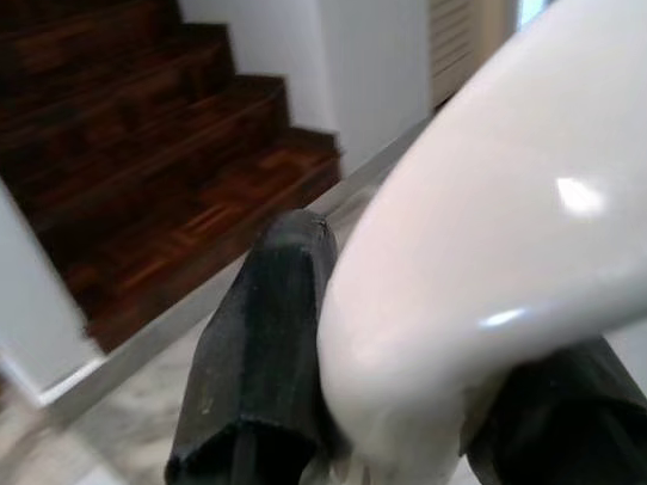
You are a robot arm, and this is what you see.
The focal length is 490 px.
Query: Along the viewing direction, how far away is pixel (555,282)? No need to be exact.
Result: 7 centimeters
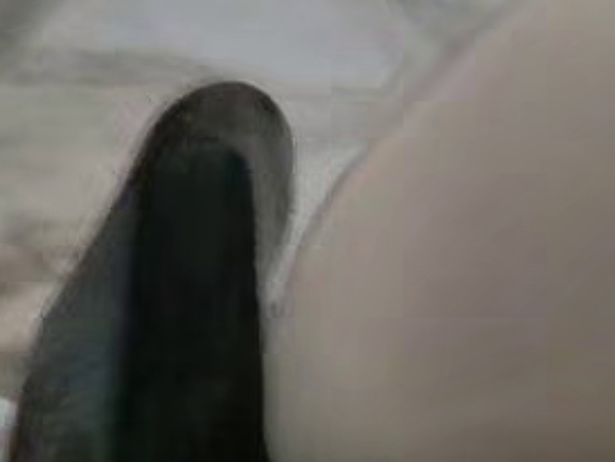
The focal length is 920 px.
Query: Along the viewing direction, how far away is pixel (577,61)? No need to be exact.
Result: 6 centimeters
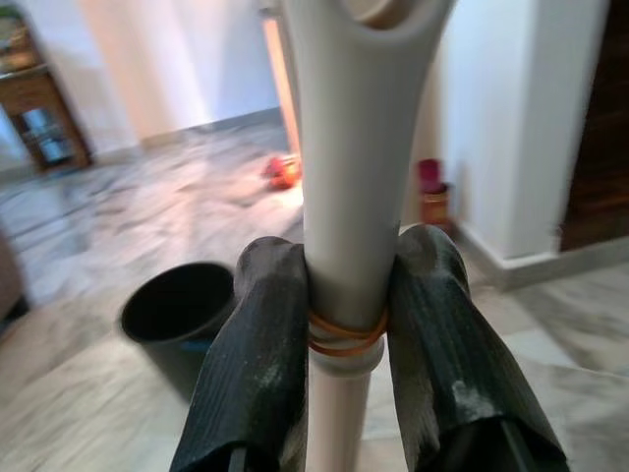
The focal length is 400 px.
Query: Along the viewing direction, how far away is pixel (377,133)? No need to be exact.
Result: 6 centimeters
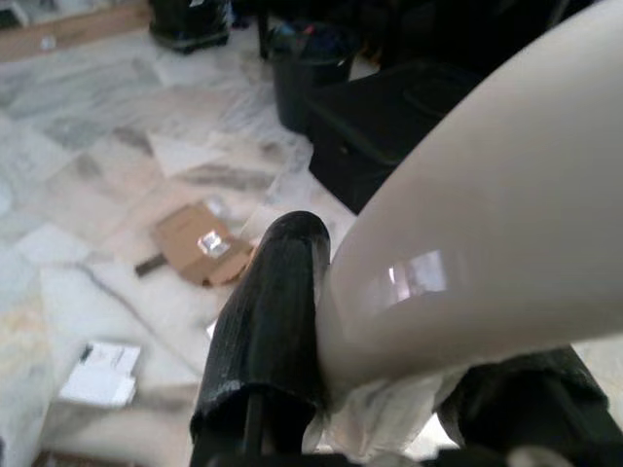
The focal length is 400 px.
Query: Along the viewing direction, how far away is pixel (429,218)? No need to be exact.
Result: 7 centimeters
